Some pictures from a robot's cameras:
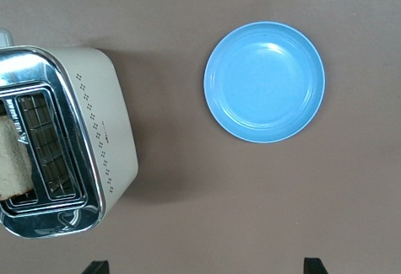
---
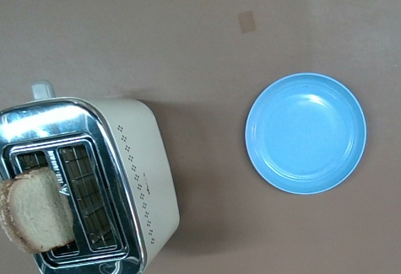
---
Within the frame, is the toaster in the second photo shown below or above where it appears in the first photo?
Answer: below
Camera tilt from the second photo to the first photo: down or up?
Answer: down
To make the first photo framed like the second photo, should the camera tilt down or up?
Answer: up
